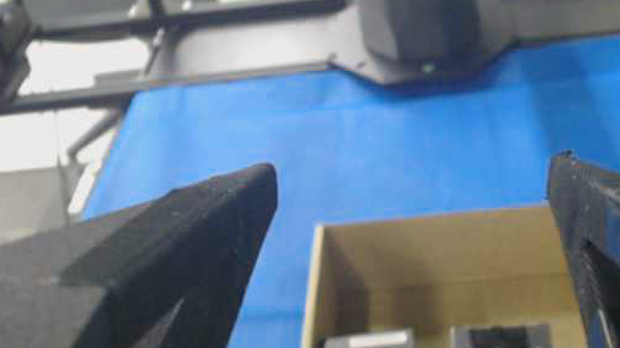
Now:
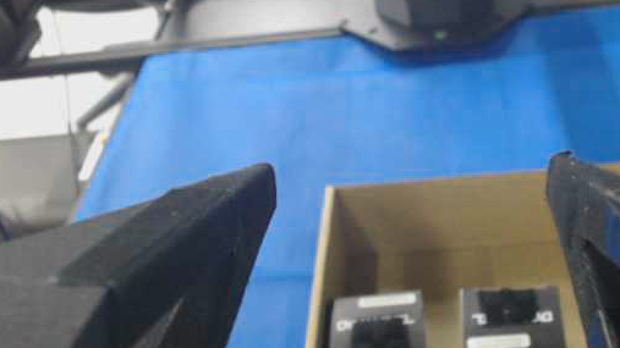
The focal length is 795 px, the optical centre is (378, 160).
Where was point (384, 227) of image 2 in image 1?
[375, 265]
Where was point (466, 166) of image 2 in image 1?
[455, 201]
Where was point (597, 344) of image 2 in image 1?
on the gripper
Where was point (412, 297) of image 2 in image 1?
[403, 336]
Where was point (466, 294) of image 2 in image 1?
[457, 333]
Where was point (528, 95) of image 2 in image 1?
[516, 128]
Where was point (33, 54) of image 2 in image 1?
[22, 91]
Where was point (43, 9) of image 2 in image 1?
[32, 43]
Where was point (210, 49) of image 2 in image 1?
[200, 84]
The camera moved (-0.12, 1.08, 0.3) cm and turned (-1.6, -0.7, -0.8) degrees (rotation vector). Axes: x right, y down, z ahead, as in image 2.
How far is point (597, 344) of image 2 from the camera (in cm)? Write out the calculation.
Same point in image 1: it moves with the camera, so can't triangulate
Depth ≈ 14.1 cm
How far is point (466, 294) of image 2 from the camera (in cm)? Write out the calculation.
Same point in image 1: (457, 333)
Lens distortion: small
Corrected for the turn = (457, 333) rotated by (1.6, 0.7, 0.8) degrees = (464, 311)
Parallax in y = 311 - 294 = 17 px
Pixels from centre = 311 - 160 = 151 px
Depth = (focal length × move down - pixels from centre × move ahead) / parallax = (795 × 1.08 - 151 × 0.3) / 17 = (858.6 - 45.3) / 17 = 813.3 / 17 = 47.8 cm
